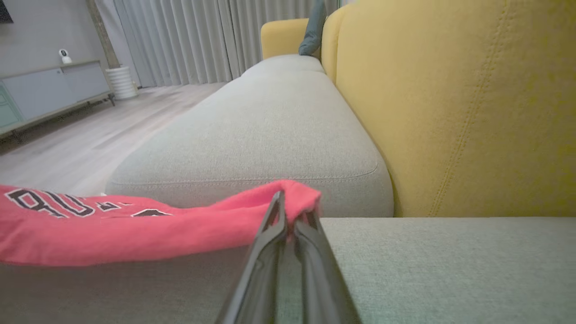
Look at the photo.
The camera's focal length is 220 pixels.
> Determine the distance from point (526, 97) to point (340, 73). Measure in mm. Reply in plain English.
About 894 mm, straight-line.
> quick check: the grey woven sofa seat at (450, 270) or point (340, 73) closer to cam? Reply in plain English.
Closer: the grey woven sofa seat at (450, 270)
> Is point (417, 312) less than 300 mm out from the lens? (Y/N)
Y
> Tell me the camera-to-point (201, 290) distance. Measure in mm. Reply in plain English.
The camera is 164 mm from point (201, 290).
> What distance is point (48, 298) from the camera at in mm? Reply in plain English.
Its depth is about 163 mm.
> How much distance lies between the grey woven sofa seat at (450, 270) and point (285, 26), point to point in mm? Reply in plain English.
Looks like 2605 mm.
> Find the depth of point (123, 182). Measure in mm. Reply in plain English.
400 mm, roughly.
